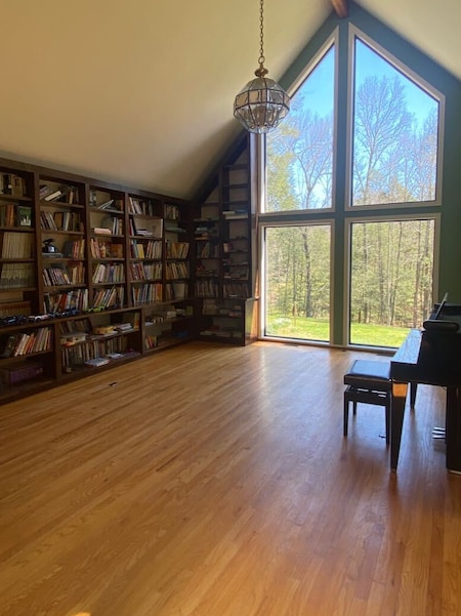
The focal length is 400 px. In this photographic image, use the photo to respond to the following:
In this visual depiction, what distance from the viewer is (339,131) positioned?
5.93 meters

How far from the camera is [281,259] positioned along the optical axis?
6669mm

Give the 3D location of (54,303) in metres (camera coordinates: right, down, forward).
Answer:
(-2.05, -0.06, 4.71)

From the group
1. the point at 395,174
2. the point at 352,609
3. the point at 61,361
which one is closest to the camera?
the point at 352,609

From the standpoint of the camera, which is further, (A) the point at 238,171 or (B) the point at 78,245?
(A) the point at 238,171

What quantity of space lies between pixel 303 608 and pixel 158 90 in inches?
190

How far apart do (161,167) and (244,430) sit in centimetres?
408

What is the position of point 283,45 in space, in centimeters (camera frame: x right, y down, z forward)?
(74, -370, 549)

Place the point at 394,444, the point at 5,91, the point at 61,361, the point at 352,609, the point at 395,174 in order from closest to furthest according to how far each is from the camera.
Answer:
the point at 352,609
the point at 394,444
the point at 5,91
the point at 61,361
the point at 395,174

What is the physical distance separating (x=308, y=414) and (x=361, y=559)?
1752 millimetres

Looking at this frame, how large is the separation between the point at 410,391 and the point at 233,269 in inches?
142

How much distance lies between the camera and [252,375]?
4.88 m

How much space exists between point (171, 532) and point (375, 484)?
1.28 m

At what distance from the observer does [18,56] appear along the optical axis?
330 centimetres

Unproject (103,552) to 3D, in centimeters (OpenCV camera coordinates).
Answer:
(-61, 117, 199)

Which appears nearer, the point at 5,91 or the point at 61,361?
the point at 5,91

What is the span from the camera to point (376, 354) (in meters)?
5.87

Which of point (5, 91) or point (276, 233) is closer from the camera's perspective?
point (5, 91)

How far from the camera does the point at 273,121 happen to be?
3185mm

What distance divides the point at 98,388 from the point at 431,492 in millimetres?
3319

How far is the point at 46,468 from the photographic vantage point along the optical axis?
109 inches

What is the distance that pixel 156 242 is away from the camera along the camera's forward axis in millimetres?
6194

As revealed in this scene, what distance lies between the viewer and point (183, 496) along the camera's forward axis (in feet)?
8.00
